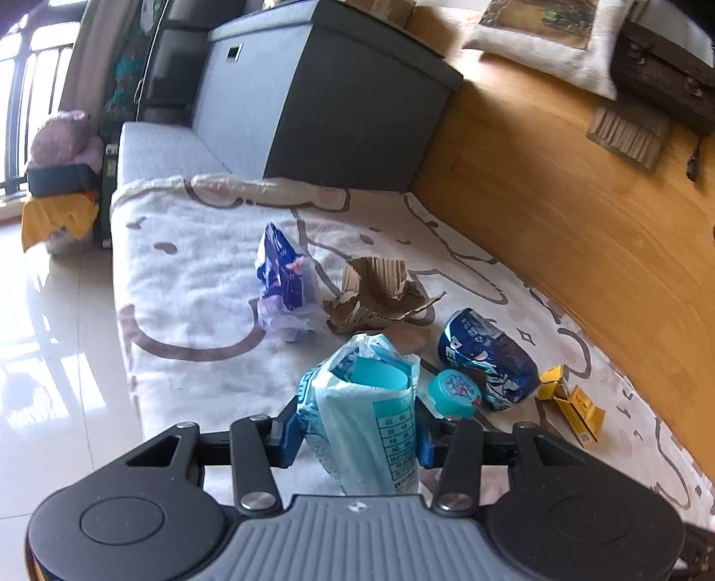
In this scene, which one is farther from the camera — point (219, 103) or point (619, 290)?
point (219, 103)

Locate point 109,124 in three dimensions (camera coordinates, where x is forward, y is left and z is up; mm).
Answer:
(962, 1101, 899)

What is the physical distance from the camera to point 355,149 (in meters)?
0.554

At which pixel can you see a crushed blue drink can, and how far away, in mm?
(487,353), 280 mm

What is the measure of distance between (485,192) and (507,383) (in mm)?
477

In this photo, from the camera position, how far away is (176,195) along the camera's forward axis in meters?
0.384

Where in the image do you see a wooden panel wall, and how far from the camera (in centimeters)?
(581, 215), 46.1 centimeters

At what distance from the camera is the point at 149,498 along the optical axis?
0.179 feet

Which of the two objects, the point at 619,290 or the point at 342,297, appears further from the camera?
the point at 619,290

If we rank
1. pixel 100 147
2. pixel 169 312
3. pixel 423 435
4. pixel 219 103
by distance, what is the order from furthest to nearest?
pixel 100 147 > pixel 219 103 > pixel 169 312 > pixel 423 435

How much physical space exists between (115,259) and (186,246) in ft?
0.274

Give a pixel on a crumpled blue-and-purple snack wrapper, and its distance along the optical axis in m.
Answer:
(286, 282), 0.267 m

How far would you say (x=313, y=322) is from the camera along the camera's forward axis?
0.817 ft

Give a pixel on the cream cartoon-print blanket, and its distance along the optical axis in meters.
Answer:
(192,286), 0.281 meters

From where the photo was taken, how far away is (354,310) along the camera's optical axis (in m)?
0.299

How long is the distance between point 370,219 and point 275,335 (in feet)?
1.215

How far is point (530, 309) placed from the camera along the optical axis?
0.512 meters

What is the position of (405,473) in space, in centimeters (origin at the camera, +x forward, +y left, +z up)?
(11.8, -1.8, -5.6)

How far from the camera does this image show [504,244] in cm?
59.0

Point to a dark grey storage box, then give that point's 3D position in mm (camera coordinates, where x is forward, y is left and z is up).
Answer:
(340, 103), at (468, 29, 374)

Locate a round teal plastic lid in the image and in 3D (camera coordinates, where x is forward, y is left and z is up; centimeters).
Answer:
(454, 393), at (27.4, -8.3, -5.8)

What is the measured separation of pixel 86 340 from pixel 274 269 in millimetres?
909

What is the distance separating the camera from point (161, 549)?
42 millimetres
